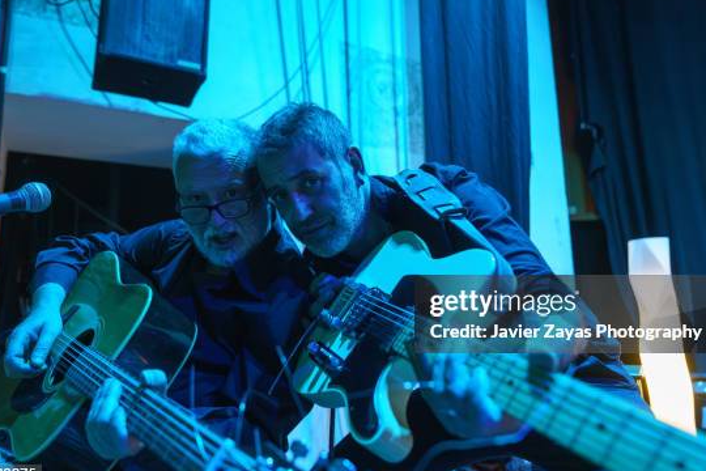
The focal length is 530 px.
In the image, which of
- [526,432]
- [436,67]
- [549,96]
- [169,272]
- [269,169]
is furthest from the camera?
[549,96]

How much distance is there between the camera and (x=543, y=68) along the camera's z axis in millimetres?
2980

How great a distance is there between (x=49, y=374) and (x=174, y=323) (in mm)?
278

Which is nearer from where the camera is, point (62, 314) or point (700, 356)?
point (62, 314)

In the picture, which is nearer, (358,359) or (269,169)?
(358,359)

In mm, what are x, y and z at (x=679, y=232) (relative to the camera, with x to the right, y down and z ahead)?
(1740, -18, 2889)

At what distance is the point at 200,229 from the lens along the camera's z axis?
122cm

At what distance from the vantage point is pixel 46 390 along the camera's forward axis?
1087 millimetres

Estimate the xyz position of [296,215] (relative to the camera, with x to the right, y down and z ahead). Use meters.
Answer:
(-0.12, -0.04, 1.10)

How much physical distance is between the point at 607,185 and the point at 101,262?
2.65 meters

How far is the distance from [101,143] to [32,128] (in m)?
0.25

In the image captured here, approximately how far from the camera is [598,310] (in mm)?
1831

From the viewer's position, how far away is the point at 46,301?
4.07 ft

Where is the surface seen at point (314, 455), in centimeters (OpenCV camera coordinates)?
(-15, 83, 202)

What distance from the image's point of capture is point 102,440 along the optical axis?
0.82 metres

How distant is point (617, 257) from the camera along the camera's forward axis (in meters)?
2.92

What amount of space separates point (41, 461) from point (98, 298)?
1.16 feet

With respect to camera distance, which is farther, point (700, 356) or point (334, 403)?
point (700, 356)

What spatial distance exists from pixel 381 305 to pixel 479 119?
4.72 ft

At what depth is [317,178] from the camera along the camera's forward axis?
110 centimetres

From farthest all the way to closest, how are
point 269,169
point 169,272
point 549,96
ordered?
point 549,96 → point 169,272 → point 269,169

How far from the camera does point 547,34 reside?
305 centimetres

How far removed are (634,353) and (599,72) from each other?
168cm
